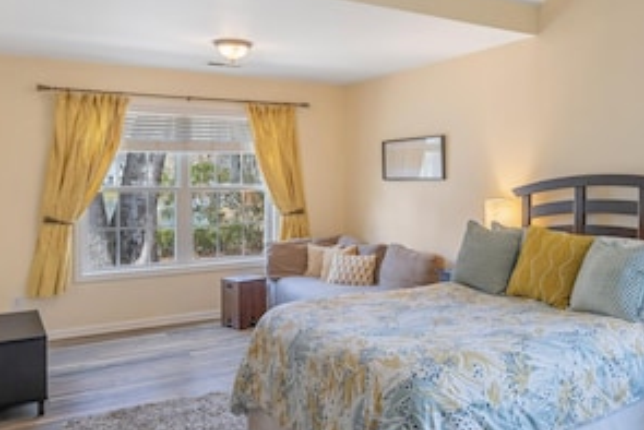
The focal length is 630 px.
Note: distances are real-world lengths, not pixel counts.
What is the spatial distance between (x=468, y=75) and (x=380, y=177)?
1.66m

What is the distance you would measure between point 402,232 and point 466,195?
3.58 feet

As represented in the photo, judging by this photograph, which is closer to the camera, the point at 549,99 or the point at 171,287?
the point at 549,99

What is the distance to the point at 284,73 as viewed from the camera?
20.6ft

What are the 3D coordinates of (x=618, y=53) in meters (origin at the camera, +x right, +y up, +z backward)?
(1.91, 1.04, -3.71)

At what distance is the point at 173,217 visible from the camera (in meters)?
6.54

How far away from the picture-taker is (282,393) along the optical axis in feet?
10.1

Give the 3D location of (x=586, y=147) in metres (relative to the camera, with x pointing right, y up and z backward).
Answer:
(1.80, 0.46, -3.98)

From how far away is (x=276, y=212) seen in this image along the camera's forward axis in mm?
6952

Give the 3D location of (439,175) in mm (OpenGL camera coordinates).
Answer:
(1074, 355, -5463)

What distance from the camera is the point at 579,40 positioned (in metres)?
3.99

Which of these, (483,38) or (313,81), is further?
(313,81)

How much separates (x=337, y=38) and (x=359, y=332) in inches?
99.6

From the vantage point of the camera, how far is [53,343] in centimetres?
588

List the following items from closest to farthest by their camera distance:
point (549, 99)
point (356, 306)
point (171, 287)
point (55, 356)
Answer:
point (356, 306), point (549, 99), point (55, 356), point (171, 287)

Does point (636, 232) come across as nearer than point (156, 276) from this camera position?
Yes

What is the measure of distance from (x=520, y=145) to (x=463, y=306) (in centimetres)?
171

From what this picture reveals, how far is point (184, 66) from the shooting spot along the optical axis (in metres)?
6.02

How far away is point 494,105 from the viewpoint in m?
4.83

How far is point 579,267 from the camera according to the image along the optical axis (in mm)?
3319

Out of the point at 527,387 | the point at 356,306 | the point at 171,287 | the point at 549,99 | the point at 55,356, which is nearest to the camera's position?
the point at 527,387

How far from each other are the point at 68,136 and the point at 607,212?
4.54 metres

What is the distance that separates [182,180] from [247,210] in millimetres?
747
